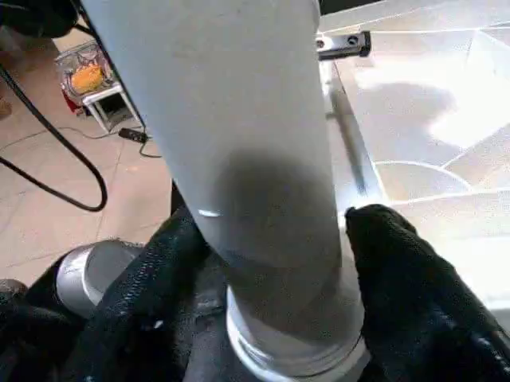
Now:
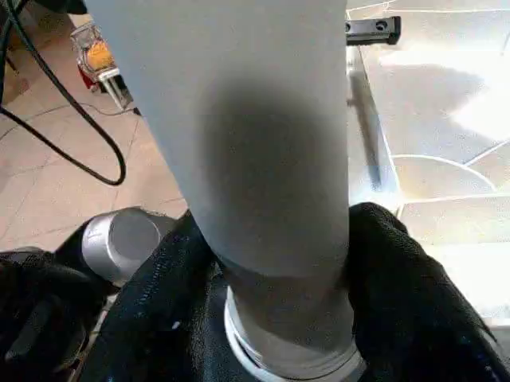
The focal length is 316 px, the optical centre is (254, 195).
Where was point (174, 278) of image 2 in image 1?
on the gripper
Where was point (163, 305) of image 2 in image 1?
on the gripper
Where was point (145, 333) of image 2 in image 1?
on the gripper
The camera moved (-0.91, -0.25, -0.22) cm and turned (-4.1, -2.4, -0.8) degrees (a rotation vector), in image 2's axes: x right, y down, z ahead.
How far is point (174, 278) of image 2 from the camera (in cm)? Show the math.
Same point in image 1: it moves with the camera, so can't triangulate
Depth ~ 7.3 cm
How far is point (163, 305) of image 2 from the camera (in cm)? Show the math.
Same point in image 1: it moves with the camera, so can't triangulate
Depth ~ 6.7 cm
